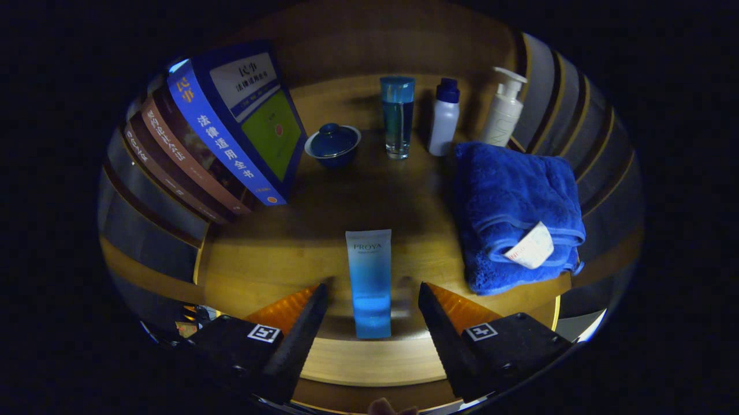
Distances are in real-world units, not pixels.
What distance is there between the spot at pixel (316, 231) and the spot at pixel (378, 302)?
0.113 metres.

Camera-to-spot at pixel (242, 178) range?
0.173 metres.

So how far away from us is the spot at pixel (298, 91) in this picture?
0.209 metres.

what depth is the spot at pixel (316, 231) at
0.208 metres.

